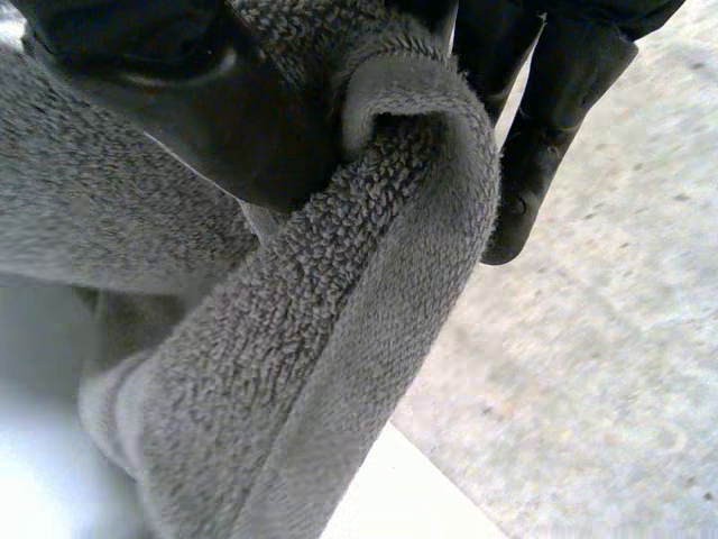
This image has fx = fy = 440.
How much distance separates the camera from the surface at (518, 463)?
55.7cm

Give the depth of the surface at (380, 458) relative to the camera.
53.8cm

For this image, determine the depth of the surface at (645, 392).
51.1cm

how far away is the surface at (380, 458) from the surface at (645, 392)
32.1cm

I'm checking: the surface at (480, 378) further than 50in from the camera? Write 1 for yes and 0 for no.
0

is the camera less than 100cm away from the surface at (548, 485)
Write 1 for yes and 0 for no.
1

